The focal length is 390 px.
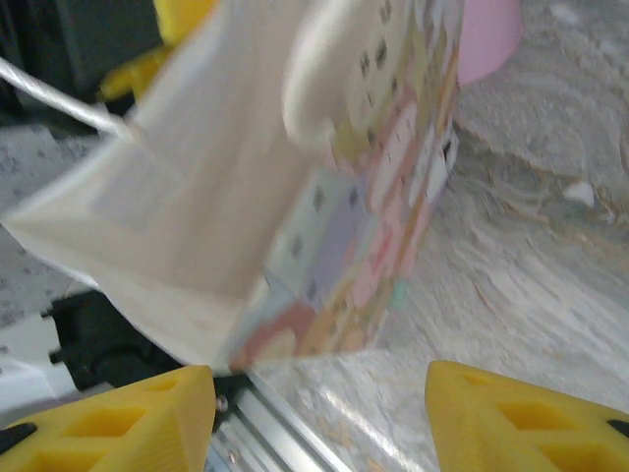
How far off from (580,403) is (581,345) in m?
0.25

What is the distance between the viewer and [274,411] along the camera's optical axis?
37.5 centimetres

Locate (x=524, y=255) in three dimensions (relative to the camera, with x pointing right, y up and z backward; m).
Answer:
(0.168, -0.015, -0.308)

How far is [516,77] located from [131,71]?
1.124ft

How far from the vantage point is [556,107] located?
0.33 m

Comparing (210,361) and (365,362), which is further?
(365,362)

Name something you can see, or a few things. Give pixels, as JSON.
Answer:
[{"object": "blurred bag", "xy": [197, 197]}]

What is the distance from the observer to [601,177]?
297 mm

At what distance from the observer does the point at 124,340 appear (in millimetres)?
337

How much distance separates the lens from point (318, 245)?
0.13 metres

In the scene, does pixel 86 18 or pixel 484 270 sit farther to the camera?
pixel 484 270

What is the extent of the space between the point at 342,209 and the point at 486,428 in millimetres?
90

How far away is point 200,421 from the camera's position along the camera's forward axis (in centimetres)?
8.5

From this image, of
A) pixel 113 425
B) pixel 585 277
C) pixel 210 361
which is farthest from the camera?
pixel 585 277

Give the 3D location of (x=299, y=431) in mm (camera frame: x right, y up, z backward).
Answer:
(-16, -182, -357)

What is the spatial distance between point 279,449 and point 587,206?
34.0 cm

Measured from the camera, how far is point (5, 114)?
0.15 metres

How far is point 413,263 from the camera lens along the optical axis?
0.34 meters
